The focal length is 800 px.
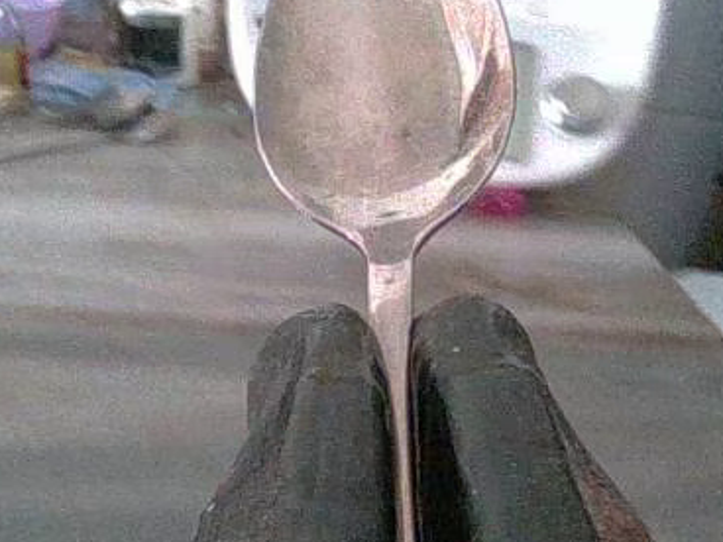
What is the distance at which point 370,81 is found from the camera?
0.125 meters

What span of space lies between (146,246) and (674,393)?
0.250 metres

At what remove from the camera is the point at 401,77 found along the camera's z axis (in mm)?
124

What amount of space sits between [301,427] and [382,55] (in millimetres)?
73

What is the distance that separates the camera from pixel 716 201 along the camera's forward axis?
78.7 centimetres

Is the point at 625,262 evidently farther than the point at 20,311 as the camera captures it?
Yes

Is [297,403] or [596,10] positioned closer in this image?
[297,403]

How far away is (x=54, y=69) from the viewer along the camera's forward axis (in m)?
0.616

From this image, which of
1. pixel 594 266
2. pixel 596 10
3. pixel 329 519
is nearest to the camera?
pixel 329 519

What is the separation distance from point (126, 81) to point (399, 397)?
57.5 cm

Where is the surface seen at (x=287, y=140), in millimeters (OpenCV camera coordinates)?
(-12, -21, 128)

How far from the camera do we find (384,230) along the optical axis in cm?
12.1

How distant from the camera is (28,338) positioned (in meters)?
0.295

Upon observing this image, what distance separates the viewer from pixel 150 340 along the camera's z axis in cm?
30.9

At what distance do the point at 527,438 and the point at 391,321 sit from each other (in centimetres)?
4.4

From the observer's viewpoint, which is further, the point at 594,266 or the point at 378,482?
the point at 594,266

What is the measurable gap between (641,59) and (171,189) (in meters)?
0.309

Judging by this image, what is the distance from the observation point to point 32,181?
1.436 feet

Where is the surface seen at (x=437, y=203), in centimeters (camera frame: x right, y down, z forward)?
(1.1, -1.0, 12.1)

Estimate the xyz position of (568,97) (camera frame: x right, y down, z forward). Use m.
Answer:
(0.131, -0.111, 0.511)

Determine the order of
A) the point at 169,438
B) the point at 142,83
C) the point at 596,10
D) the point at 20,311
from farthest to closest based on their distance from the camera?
the point at 142,83, the point at 596,10, the point at 20,311, the point at 169,438

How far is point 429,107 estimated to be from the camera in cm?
12.3

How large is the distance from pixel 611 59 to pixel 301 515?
1.678ft
